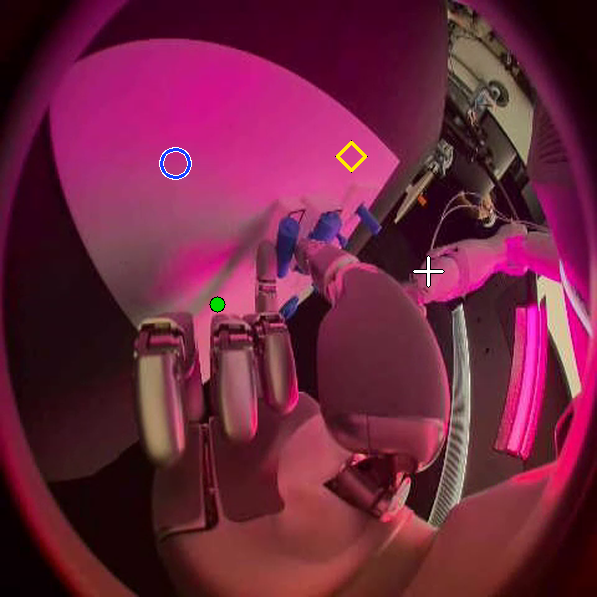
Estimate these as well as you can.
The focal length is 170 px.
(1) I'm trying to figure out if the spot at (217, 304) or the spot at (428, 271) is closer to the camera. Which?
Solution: spot at (217, 304)
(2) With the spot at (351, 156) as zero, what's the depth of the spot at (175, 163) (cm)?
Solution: -8.3
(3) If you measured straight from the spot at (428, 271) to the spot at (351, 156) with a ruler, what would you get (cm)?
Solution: 35.6
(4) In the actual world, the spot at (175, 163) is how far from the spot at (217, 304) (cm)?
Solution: 11.8
